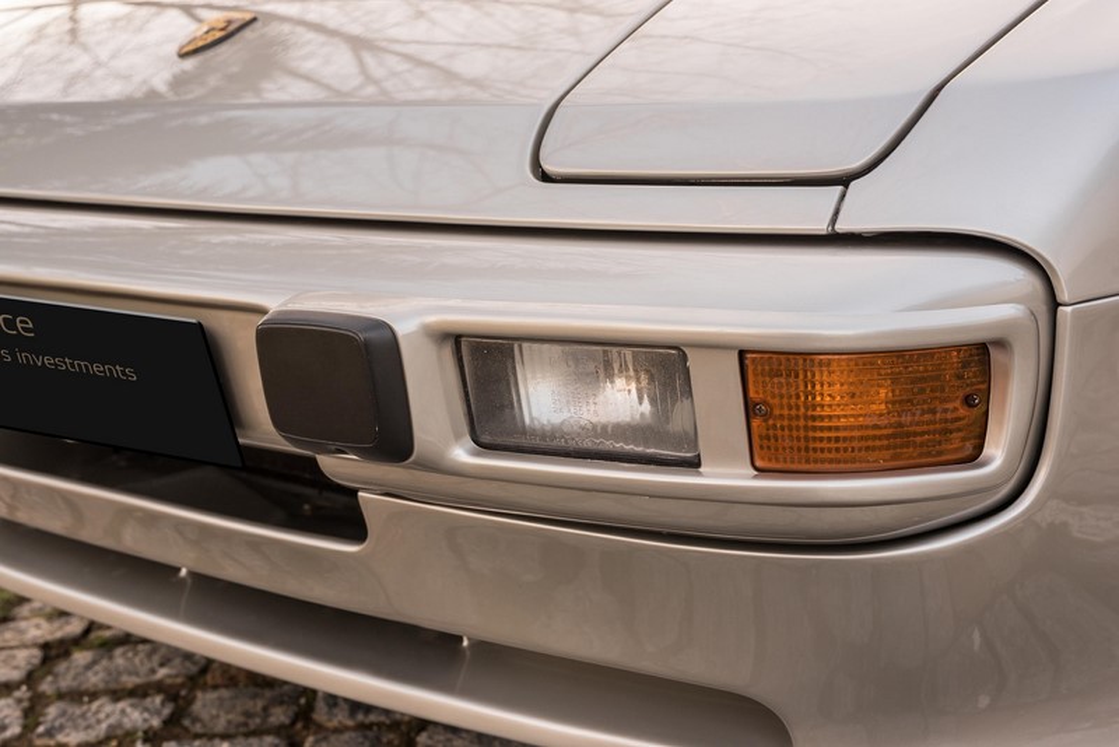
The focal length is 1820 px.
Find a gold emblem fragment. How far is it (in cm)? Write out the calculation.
Position in the image: (216, 31)
Endpoints: (179, 52), (253, 13)
Apparent size = √((253 − 179)² + (52 − 13)²) = 84 px
Actual size ≈ 6.3 cm
Depth = focal length × actual size / apparent size = 1820 × 6.3 / 84 = 136.5 cm
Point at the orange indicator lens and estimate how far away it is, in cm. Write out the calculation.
Position in the image: (866, 410)
Endpoints: (749, 416), (989, 399)
Apparent size = √((989 − 749)² + (416 − 399)²) = 241 px
Actual size ≈ 14.0 cm
Depth = focal length × actual size / apparent size = 1820 × 14.0 / 241 = 105.7 cm
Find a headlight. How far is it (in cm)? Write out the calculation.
Position in the image: (582, 399)
Endpoints: (467, 382), (694, 416)
Apparent size = √((694 − 467)² + (416 − 382)²) = 230 px
Actual size ≈ 13.9 cm
Depth = focal length × actual size / apparent size = 1820 × 13.9 / 230 = 110.0 cm
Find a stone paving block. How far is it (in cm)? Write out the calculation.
Position in the image: (122, 669)
Endpoints: (42, 681), (204, 659)
Apparent size = √((204 − 42)² + (681 − 659)²) = 163 px
Actual size ≈ 15.1 cm
Depth = focal length × actual size / apparent size = 1820 × 15.1 / 163 = 168.6 cm
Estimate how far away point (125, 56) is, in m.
1.386
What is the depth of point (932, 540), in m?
1.077
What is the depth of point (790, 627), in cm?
110.7
